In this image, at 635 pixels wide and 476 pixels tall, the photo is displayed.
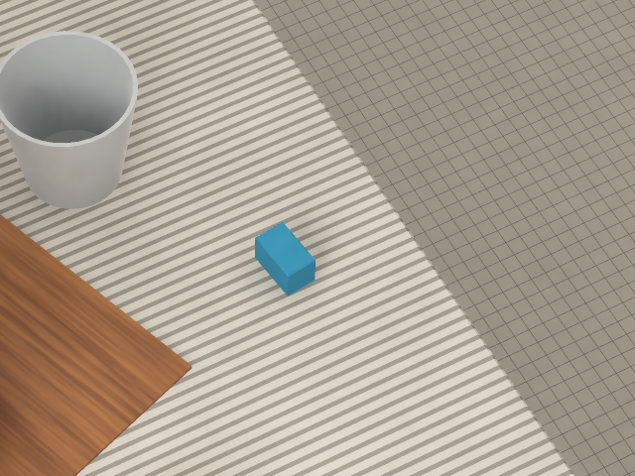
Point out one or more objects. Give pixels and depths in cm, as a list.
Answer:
- cup (68, 108): 159.6 cm

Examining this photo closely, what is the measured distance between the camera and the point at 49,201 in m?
1.58

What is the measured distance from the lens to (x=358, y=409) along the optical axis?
150.1 cm

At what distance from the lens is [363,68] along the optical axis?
2.76 meters

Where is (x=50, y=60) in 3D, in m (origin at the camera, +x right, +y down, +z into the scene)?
(-0.171, -0.114, 1.562)

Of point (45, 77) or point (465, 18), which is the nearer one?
point (45, 77)

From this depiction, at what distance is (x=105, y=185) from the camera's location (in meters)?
1.57

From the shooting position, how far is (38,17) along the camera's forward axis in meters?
1.67

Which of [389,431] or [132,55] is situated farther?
[132,55]

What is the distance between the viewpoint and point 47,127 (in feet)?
5.25

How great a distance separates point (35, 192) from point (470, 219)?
1122 millimetres

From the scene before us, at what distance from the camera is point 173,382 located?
4.941 ft

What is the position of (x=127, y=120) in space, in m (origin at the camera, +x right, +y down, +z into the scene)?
(-0.118, -0.073, 1.519)

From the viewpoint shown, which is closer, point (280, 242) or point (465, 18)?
point (280, 242)

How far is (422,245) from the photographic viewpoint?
8.614 ft

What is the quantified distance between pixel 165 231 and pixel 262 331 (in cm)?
9.8

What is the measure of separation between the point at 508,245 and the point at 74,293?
3.757 ft

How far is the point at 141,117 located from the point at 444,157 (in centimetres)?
110.0
